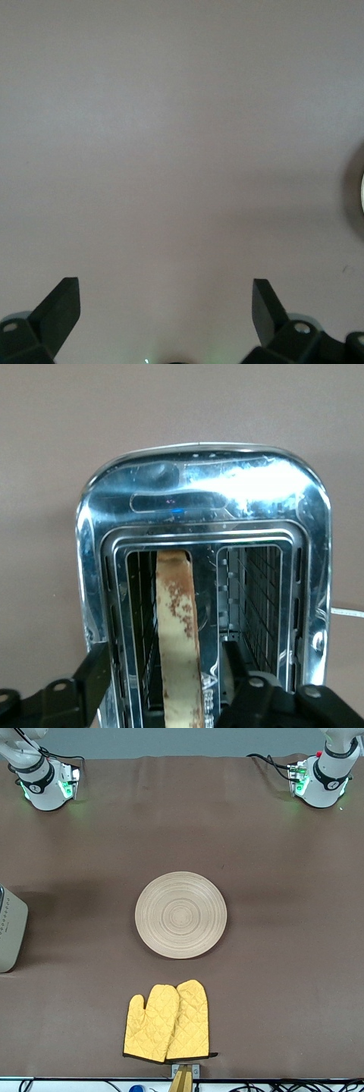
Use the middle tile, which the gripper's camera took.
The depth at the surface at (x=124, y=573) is 6.7 in.
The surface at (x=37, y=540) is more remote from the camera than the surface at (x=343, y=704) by 10.0 in.
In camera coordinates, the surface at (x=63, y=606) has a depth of 14.5 in.
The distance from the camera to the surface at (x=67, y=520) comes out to 13.6 in.
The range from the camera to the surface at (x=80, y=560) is 6.6 in.
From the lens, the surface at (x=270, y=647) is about 8.1 in away.
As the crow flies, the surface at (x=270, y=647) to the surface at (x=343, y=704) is 4.4 in.
